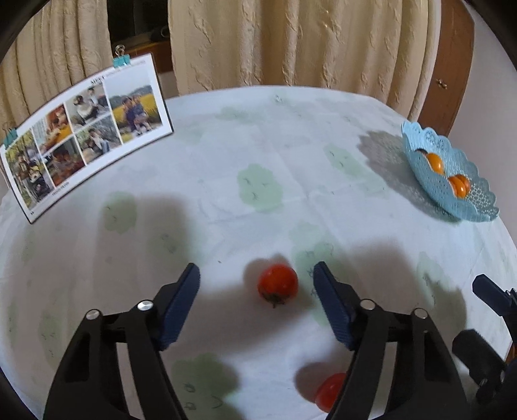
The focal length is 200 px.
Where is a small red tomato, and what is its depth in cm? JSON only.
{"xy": [277, 286], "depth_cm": 11.7}
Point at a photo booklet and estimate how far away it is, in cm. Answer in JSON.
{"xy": [113, 112], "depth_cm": 20.2}
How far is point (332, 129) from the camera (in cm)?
29.2
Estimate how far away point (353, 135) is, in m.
0.286
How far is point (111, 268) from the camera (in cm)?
13.6
